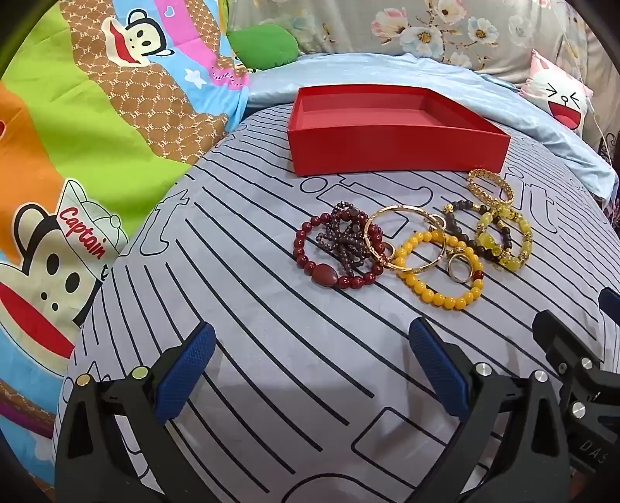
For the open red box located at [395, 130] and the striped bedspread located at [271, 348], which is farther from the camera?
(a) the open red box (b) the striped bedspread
(a) the open red box
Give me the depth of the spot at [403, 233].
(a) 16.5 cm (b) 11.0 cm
(a) 16.5 cm
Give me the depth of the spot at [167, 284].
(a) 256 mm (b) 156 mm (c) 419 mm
(b) 156 mm
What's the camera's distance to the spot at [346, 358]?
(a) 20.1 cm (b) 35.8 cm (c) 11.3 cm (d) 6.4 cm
(c) 11.3 cm
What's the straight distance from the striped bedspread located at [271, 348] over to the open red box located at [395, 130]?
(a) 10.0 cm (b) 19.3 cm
(b) 19.3 cm
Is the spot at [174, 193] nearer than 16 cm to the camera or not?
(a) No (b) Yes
(a) No
